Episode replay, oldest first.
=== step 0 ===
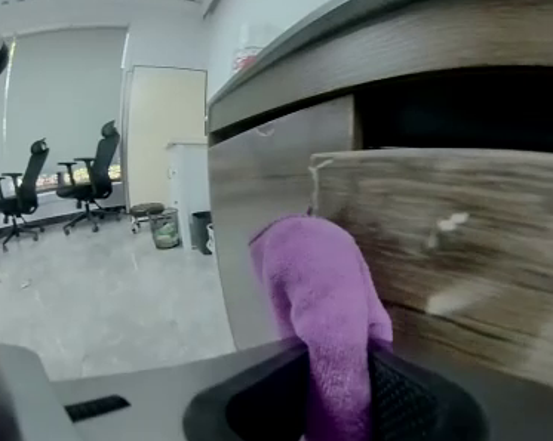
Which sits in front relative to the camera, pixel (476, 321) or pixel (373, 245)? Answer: Pixel (476, 321).
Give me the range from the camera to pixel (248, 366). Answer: 7.5 cm.
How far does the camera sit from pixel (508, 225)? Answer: 4.9 cm.
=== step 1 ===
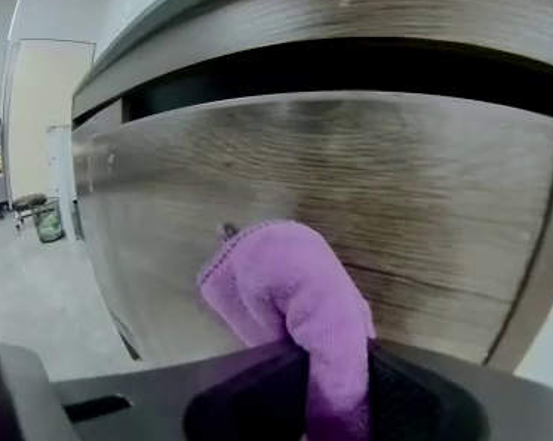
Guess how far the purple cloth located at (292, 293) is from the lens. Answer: 9.8 cm.
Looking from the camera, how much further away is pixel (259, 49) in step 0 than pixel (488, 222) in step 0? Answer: 92.0 cm.
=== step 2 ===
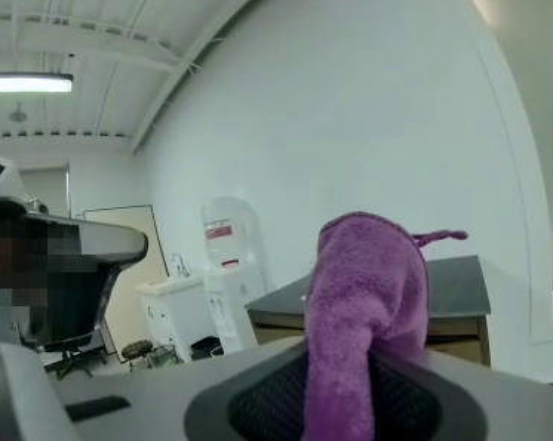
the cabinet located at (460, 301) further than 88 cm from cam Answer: No.
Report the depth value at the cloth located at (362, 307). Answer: 8.7 cm.
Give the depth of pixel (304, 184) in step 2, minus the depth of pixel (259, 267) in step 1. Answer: 114.2 cm.
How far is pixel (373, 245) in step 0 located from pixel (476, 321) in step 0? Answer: 5.6 cm.
